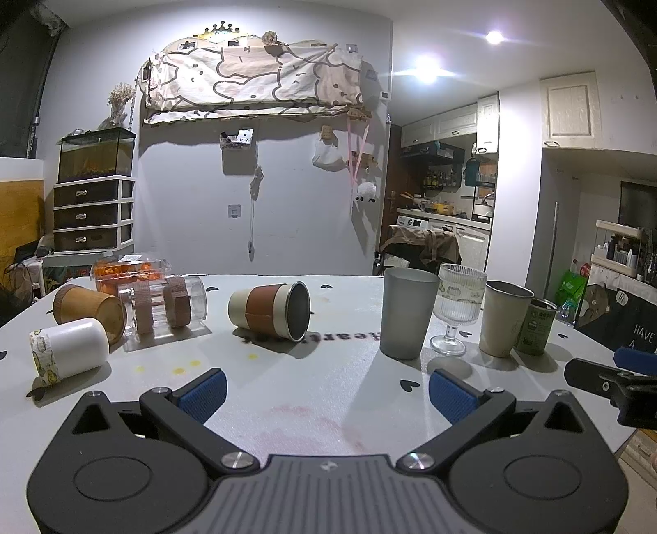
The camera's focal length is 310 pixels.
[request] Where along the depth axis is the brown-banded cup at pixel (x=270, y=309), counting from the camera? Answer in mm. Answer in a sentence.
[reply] The range from the camera to the brown-banded cup at pixel (x=270, y=309) is 396 mm.
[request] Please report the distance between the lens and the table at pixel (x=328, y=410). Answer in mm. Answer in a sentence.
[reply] The table at pixel (x=328, y=410) is at a depth of 290 mm.
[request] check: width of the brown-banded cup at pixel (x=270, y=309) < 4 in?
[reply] Yep
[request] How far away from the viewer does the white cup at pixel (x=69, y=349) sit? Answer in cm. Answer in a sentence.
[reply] The white cup at pixel (x=69, y=349) appears at a camera distance of 24.4 cm.
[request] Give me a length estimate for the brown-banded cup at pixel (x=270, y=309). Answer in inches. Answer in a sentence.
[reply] The true length of the brown-banded cup at pixel (x=270, y=309), not its pixel size, is 4.8 in.
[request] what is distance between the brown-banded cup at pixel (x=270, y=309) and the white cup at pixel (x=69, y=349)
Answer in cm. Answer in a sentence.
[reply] The 3D distance between the brown-banded cup at pixel (x=270, y=309) and the white cup at pixel (x=69, y=349) comes to 26.3 cm.
